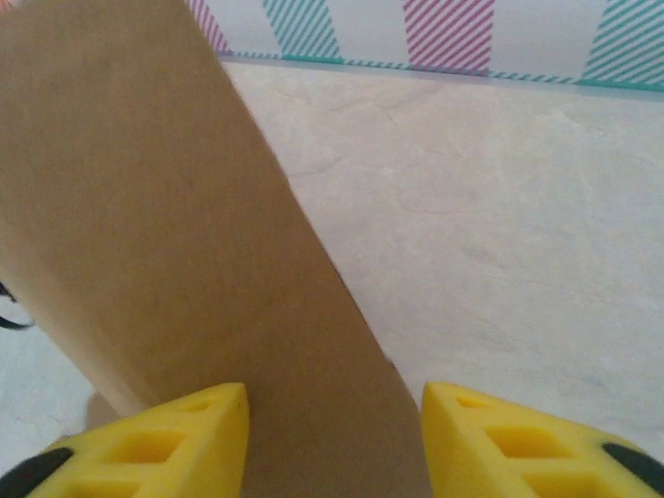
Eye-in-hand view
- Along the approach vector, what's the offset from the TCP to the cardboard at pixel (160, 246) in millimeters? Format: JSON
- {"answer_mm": 12}
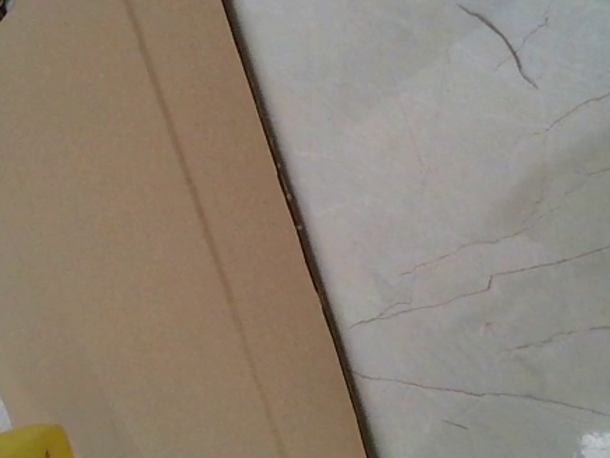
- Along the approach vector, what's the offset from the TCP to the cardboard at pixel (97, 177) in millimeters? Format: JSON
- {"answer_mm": 163}
